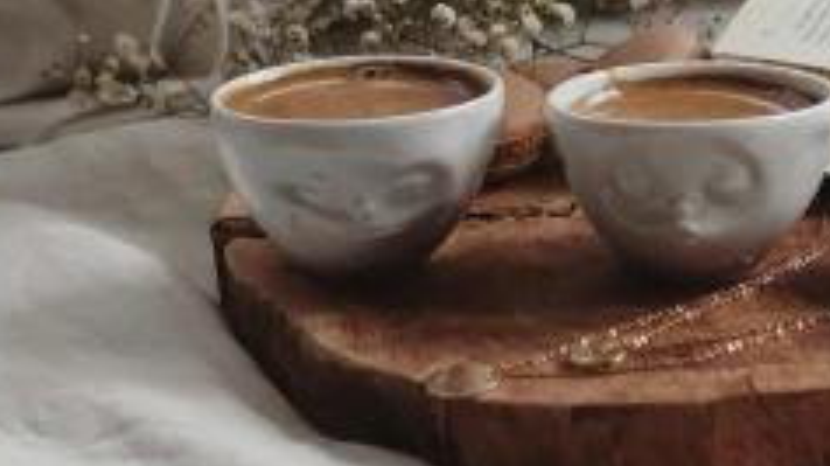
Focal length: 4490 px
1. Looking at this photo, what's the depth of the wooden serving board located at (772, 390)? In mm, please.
1100mm
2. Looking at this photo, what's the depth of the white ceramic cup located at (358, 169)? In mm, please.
1141mm
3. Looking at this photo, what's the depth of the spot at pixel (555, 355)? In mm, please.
1124mm
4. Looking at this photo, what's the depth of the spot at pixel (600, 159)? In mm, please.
1145mm
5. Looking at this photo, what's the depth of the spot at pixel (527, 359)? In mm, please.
1123mm
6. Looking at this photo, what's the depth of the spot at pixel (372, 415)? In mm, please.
1124mm
